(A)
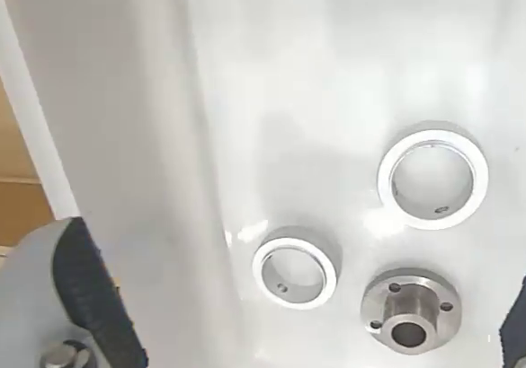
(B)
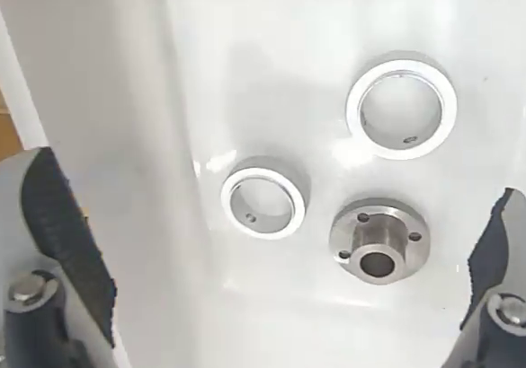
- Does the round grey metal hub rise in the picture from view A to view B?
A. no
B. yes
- B.
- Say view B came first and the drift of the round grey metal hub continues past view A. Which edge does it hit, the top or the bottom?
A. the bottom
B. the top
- A.
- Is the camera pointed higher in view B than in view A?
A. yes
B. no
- B.
